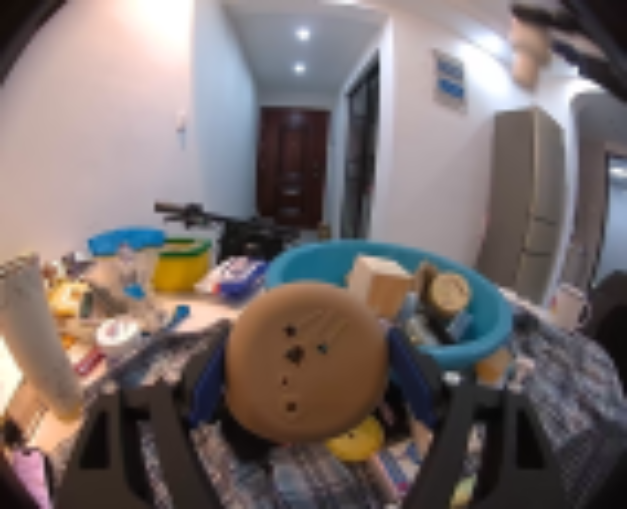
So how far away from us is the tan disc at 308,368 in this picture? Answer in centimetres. 10 centimeters
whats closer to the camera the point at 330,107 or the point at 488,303 the point at 488,303
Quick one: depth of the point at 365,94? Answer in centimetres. 211 centimeters
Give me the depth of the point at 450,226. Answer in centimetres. 155 centimeters
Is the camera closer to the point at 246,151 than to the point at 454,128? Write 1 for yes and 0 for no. 0
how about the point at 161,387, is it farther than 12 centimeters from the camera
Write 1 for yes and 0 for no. 0
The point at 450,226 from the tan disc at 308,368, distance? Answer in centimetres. 180 centimeters
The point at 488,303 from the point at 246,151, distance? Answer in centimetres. 316 centimeters
